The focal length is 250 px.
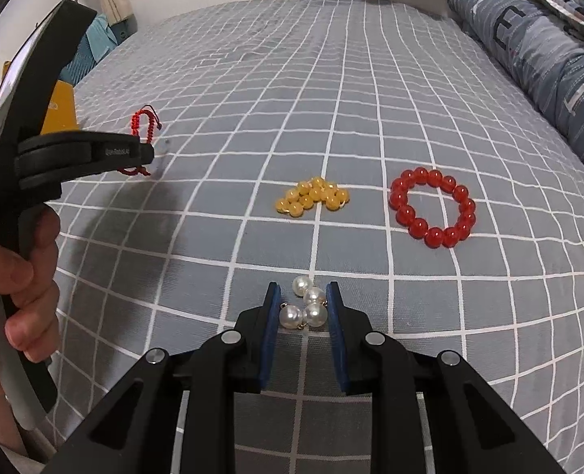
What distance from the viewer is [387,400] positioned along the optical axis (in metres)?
0.047

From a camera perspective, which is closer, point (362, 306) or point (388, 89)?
point (362, 306)

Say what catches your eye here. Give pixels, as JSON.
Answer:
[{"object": "yellow bead bracelet", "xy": [313, 198]}, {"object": "blue patterned pillow", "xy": [543, 58]}, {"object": "red bead bracelet", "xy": [433, 208]}]

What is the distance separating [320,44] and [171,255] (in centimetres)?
50.9

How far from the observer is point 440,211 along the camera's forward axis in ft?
0.546

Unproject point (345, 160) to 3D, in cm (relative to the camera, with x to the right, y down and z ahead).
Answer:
(4.5, -6.4, 19.9)

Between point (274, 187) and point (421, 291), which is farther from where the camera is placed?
point (274, 187)

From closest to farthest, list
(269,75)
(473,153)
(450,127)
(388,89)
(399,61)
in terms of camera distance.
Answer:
(473,153) → (450,127) → (388,89) → (269,75) → (399,61)

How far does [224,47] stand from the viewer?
45.1 centimetres

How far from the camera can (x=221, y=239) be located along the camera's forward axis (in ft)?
0.540

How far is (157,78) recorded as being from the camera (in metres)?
0.389

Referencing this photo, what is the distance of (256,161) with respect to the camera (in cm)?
20.6

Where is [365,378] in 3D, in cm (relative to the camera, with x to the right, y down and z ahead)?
(2.0, 4.0, 6.1)

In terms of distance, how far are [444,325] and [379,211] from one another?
90 millimetres

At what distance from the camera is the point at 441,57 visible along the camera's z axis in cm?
38.8

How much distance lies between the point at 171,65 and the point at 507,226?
2.187 ft

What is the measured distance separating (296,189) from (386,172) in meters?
0.076

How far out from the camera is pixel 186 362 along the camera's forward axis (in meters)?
0.068
